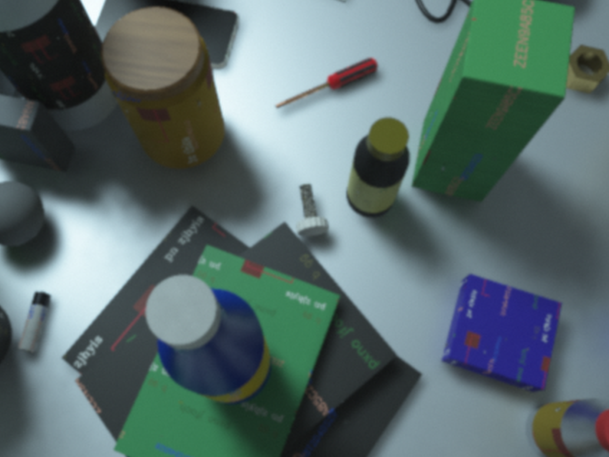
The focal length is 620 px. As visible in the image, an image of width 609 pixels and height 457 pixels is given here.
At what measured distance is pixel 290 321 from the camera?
49.4 centimetres

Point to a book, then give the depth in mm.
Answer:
[247, 428], 468 mm

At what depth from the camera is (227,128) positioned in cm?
59.3

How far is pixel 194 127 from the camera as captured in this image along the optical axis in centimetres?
51.2

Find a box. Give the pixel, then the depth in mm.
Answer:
(493,92), 405 mm

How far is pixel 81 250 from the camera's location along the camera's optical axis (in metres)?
0.553

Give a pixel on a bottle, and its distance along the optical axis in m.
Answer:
(208, 339), 0.275 m

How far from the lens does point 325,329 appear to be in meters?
0.492

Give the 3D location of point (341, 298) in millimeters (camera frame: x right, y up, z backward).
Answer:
(30, -58, -515)

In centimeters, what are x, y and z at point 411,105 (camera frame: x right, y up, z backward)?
(10.5, 12.0, -60.3)

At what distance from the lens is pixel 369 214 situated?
559 millimetres

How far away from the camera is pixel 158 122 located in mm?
487

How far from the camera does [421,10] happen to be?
2.077ft
